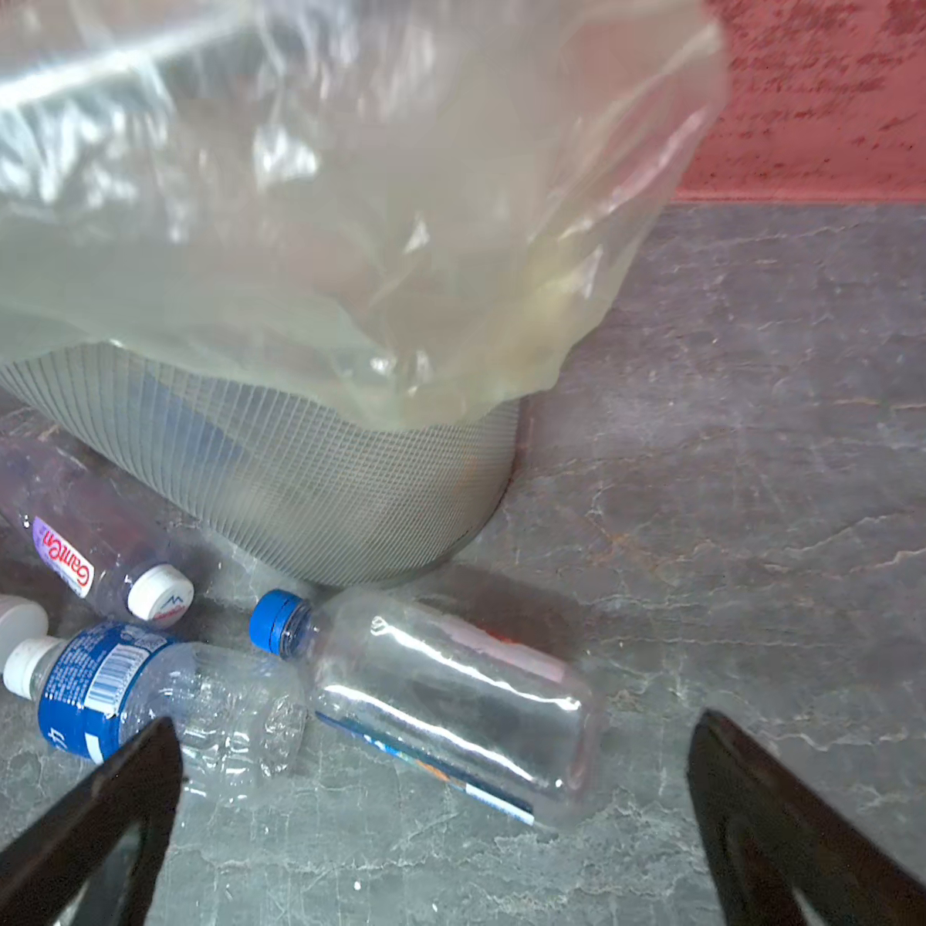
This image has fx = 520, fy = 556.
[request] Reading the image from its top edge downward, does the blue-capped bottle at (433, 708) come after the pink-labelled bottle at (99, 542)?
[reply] yes
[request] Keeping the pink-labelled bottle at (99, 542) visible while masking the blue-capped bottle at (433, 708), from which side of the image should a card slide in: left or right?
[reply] right
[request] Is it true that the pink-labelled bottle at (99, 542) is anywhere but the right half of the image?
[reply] yes
